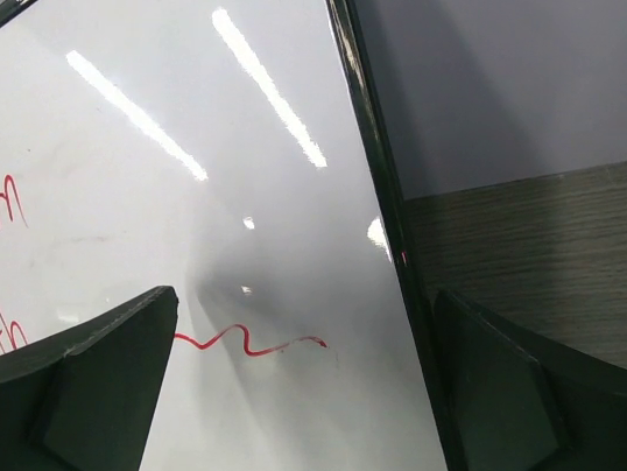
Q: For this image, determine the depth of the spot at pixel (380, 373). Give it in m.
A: Approximately 0.138 metres.
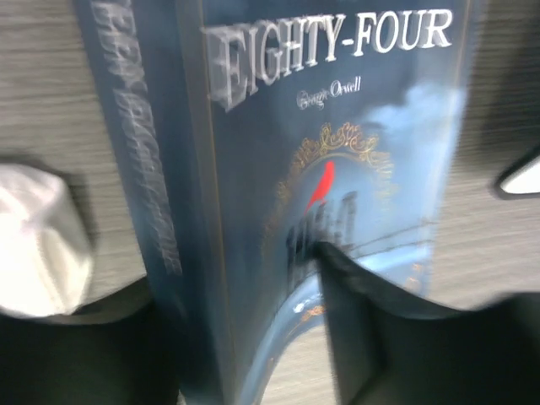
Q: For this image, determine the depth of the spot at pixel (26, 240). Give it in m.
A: Approximately 0.117 metres.
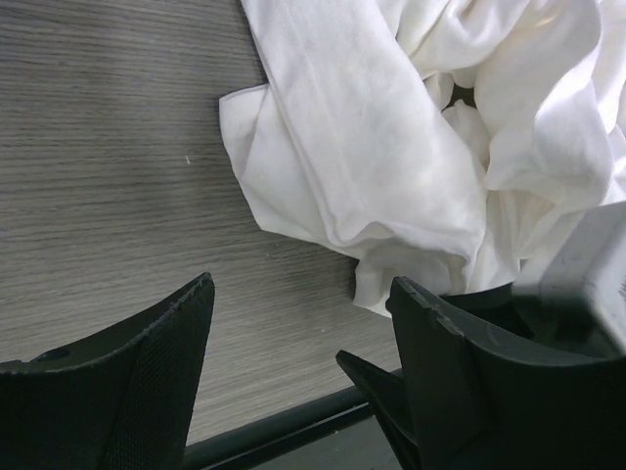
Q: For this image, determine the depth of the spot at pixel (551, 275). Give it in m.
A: Approximately 0.100 metres.
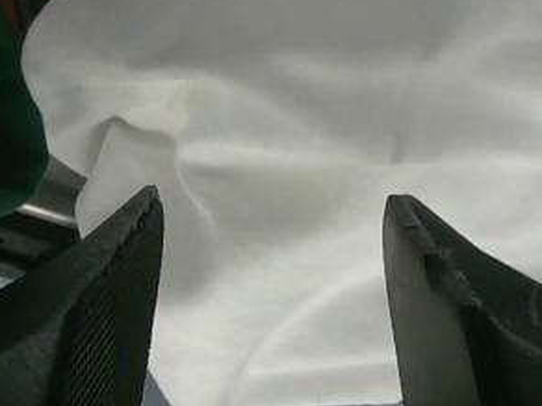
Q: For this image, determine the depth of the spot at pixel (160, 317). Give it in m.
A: Approximately 0.203 metres.
